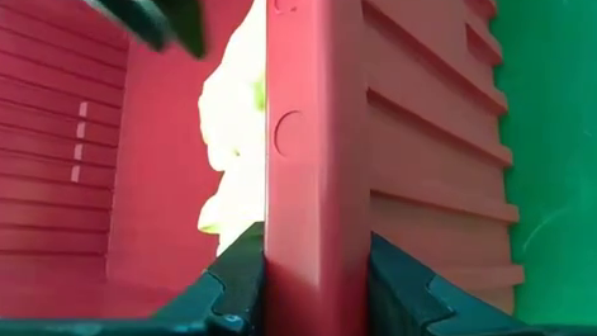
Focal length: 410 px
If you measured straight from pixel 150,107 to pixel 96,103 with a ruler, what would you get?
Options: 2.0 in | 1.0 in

2.0 in

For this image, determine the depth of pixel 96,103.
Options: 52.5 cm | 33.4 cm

33.4 cm

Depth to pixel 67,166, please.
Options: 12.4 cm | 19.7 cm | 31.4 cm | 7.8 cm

31.4 cm

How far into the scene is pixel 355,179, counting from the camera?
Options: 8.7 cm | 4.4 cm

8.7 cm

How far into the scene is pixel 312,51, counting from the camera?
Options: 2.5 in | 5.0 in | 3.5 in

3.5 in

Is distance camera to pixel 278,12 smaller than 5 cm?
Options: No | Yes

No

